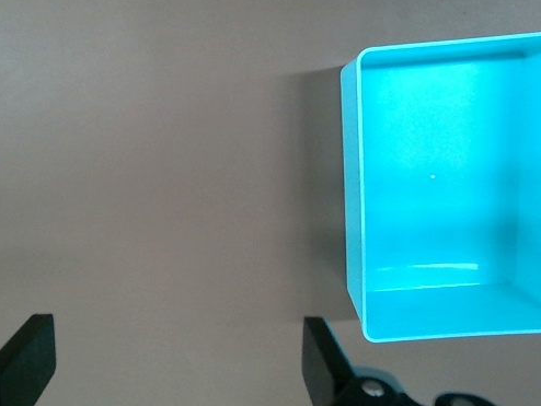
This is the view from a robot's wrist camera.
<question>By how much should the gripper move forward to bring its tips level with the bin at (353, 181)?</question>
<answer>30.4 centimetres</answer>
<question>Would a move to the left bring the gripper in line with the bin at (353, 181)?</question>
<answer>no</answer>
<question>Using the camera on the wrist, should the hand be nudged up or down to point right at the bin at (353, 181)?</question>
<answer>up</answer>
